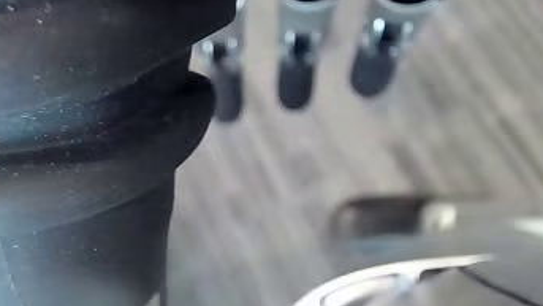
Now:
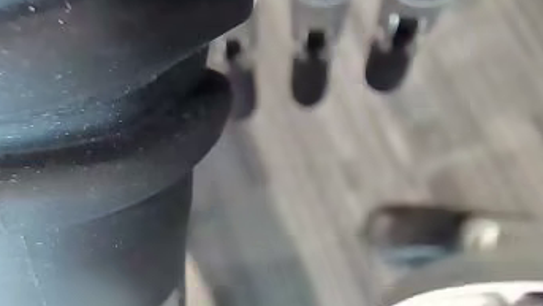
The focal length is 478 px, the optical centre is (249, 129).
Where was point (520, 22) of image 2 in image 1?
hidden
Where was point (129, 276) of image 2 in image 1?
on the gripper
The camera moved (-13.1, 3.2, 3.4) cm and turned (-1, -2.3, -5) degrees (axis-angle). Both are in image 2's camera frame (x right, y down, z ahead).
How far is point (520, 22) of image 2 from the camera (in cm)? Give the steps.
Match in image 1: hidden, so can't triangulate
Estimated depth ≈ 54.6 cm
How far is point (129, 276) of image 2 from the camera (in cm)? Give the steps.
Match in image 1: it moves with the camera, so can't triangulate
Estimated depth ≈ 8.3 cm
